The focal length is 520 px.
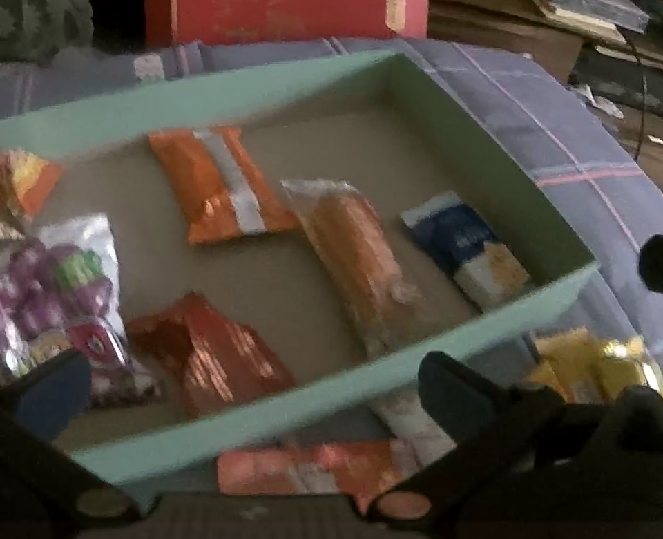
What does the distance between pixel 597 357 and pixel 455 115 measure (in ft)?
0.647

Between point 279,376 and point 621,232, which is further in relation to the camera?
point 621,232

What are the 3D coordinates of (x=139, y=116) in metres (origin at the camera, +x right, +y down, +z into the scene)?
(-0.134, -0.108, 0.333)

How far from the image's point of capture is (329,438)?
0.252 metres

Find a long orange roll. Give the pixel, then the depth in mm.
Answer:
[358, 264], 278 mm

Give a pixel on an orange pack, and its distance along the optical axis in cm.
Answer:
(219,195), 30.7 cm

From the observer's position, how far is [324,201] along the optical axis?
12.00 inches

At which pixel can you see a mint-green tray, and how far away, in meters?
(385, 361), 0.221 meters

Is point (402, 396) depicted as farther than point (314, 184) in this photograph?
No

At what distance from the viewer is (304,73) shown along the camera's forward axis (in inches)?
14.61

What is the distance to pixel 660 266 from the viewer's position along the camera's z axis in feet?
0.487

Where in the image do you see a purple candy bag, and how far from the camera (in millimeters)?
[54, 298], 212 millimeters

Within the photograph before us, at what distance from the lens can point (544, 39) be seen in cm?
66.7

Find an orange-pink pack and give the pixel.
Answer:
(309, 471)

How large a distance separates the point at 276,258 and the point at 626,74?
85.5 centimetres

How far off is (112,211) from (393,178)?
20.1 cm

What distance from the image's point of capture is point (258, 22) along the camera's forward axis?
1.754 feet

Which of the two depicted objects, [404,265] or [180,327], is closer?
[180,327]

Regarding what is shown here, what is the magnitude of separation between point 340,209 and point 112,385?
0.525 feet

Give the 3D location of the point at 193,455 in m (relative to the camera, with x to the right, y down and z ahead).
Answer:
(-0.060, 0.085, 0.216)

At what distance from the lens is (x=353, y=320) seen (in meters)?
0.272

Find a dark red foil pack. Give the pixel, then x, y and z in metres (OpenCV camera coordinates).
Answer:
[213,354], at (-0.056, 0.041, 0.241)

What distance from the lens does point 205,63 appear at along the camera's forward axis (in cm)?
44.8
